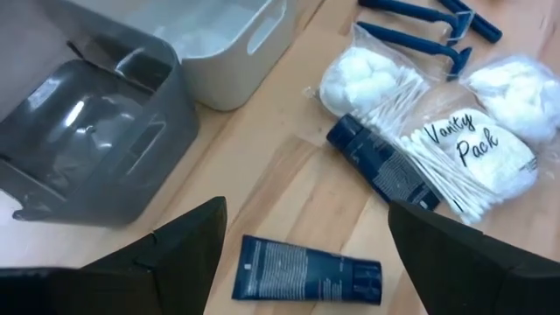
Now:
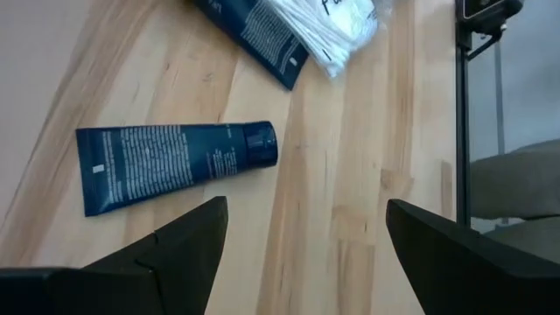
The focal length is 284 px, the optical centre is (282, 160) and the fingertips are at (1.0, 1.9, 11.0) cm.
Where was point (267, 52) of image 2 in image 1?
[396, 195]
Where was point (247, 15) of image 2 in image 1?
[380, 165]
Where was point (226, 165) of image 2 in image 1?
[333, 293]
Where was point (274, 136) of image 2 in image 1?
[380, 280]
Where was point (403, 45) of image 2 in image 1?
out of view
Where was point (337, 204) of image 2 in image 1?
out of view
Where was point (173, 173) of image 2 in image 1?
[292, 286]
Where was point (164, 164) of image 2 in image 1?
[288, 277]
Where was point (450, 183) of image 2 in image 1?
out of view
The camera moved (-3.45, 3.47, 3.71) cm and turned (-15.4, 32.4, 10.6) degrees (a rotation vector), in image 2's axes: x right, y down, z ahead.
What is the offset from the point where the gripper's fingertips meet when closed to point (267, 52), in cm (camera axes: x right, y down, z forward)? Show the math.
In image 1: (396, 195)
Lens distortion: small
Without the rotation = (396, 195) rotated by (15.4, -32.4, -10.6) degrees = (226, 111)
Shift in y = 111 − 52 = 59 px
Pixels from centre = 111 − 160 = -49 px
Depth = (focal length × move down − pixels from centre × move ahead) ÷ shift = (284 × 3.47 − (-49) × 3.71) ÷ 59 = (985.48 − (-181.79)) ÷ 59 = 1167.27 ÷ 59 = 19.8 cm
Right of the camera = (x − centre x) × depth ÷ focal length = (267 − 282) × 19.8 ÷ 284 = -1.0 cm
Down from the camera = (y − centre y) × depth ÷ focal length = (52 − 160) × 19.8 ÷ 284 = -7.5 cm
Offset = (right, down, depth) − fingertips = (-1.0, -7.5, 19.8) − (1.0, 1.9, 11.0) = (-2.0, -9.4, 8.8) cm
Would closing now pinch that exact spot? no
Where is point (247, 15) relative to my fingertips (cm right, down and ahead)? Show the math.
In image 1: (380, 165)
Lens distortion: small
Without the rotation = (380, 165) rotated by (15.4, -32.4, -10.6) degrees = (207, 83)
Shift in y = 83 − 15 = 68 px
Pixels from centre = 83 − 160 = -77 px
Depth = (focal length × move down − pixels from centre × move ahead) ÷ shift = (284 × 3.47 − (-77) × 3.71) ÷ 68 = (985.48 − (-285.67)) ÷ 68 = 1271.15 ÷ 68 = 18.7 cm
Right of the camera = (x − centre x) × depth ÷ focal length = (247 − 282) × 18.7 ÷ 284 = -2.3 cm
Down from the camera = (y − centre y) × depth ÷ focal length = (15 − 160) × 18.7 ÷ 284 = -9.5 cm
Offset = (right, down, depth) − fingertips = (-2.3, -9.5, 18.7) − (1.0, 1.9, 11.0) = (-3.3, -11.4, 7.7) cm
Would closing now pinch that exact spot? no
